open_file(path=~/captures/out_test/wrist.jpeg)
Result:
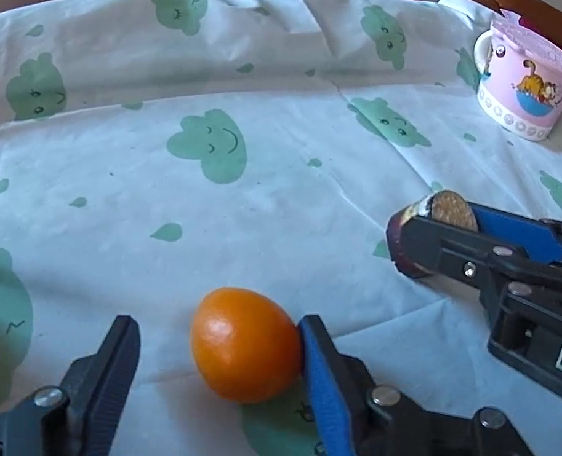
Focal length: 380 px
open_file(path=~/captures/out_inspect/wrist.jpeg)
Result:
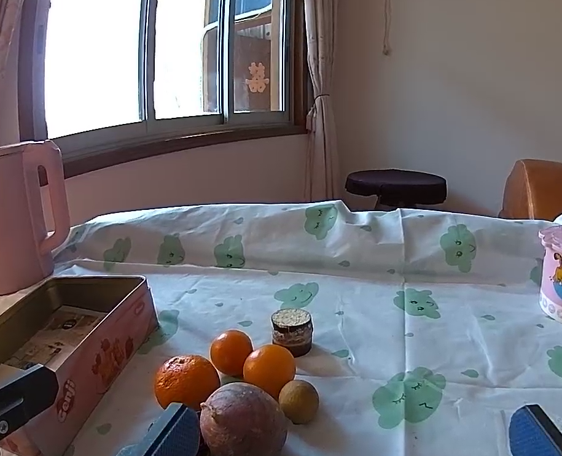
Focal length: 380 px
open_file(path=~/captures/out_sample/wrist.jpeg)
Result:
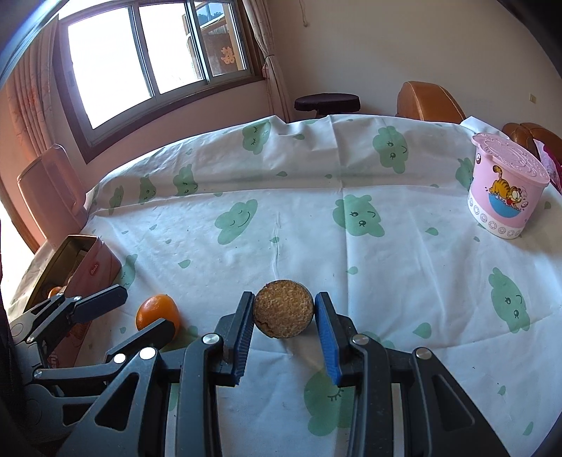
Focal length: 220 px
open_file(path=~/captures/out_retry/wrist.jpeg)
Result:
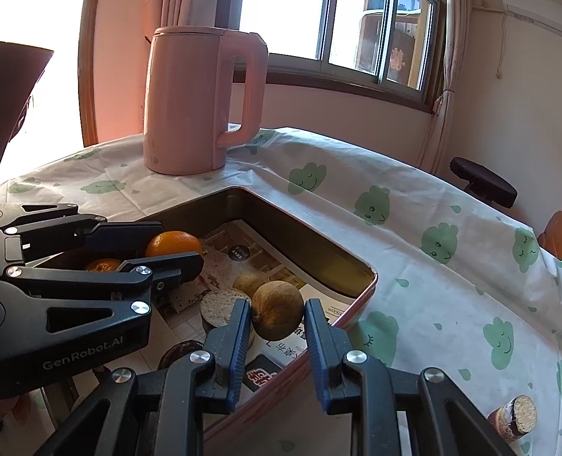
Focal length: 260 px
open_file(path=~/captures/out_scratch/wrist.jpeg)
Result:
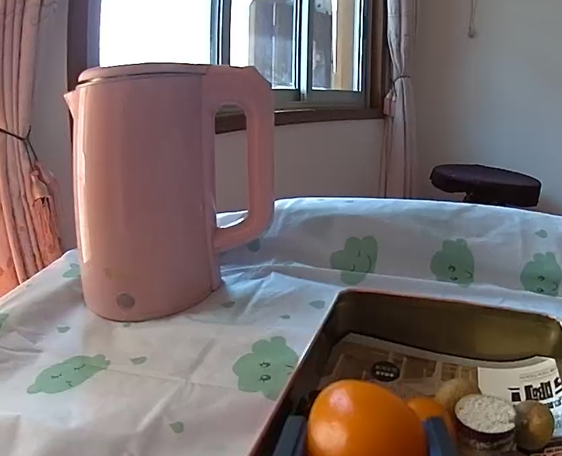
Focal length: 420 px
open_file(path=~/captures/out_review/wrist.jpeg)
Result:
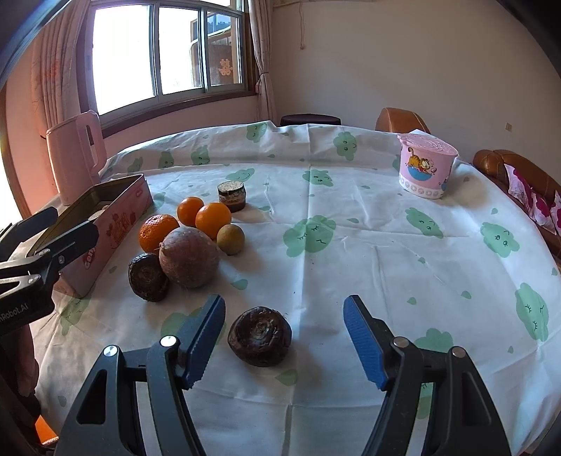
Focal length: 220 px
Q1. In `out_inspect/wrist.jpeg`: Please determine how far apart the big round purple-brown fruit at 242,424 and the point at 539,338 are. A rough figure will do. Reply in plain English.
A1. Best guess: 27 centimeters.

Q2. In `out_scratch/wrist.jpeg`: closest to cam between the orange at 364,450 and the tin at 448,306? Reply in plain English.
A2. The orange is in front.

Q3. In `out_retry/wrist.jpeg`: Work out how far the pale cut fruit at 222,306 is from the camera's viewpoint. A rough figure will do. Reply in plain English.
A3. 14 centimeters or so.

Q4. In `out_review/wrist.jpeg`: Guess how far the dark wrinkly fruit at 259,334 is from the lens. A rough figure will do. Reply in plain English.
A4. 11 centimeters or so.

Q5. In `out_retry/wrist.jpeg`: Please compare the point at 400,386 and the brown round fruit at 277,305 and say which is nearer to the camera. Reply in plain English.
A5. The point at 400,386 is the nearer one.

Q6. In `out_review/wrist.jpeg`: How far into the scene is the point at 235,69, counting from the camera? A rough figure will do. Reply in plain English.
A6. Approximately 168 centimeters.

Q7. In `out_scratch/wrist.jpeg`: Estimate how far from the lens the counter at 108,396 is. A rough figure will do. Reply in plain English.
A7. That's 23 centimeters.

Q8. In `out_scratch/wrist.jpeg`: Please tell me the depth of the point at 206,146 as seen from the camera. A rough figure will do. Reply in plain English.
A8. I'd say 35 centimeters.

